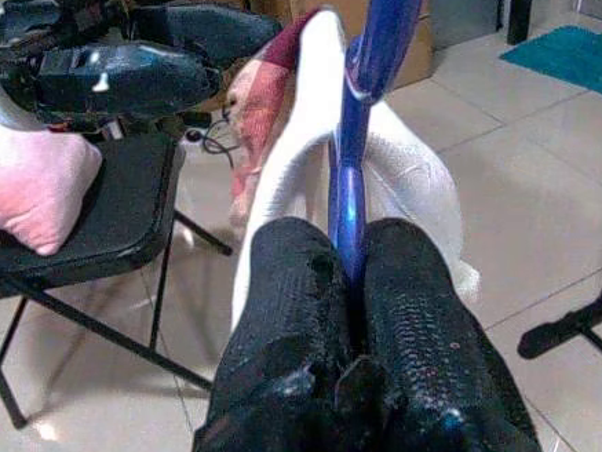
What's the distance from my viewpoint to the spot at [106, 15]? 9.7 in from the camera.
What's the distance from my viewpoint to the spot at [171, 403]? 42.2 in from the camera.
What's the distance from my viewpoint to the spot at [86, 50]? 7.8 in from the camera.
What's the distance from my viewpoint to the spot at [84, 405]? 43.3 in from the camera.
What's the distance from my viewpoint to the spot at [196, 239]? 54.6 in from the camera.
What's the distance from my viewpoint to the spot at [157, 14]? 9.5 in from the camera.
